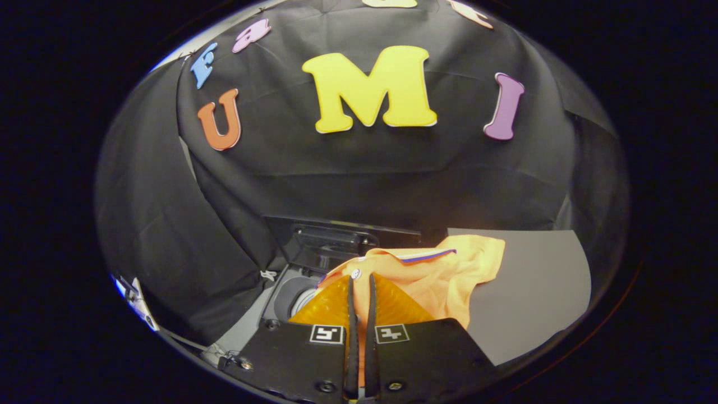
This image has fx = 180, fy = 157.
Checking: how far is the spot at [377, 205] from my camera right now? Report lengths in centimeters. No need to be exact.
Roughly 71 centimeters
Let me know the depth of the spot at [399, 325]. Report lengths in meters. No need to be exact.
Roughly 0.06 meters
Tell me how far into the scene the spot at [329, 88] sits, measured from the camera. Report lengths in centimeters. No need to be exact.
Roughly 41 centimeters
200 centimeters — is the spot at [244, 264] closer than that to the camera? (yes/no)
Yes
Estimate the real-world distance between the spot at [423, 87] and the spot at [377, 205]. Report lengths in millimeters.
Roughly 519 millimeters
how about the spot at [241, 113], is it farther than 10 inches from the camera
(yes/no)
Yes
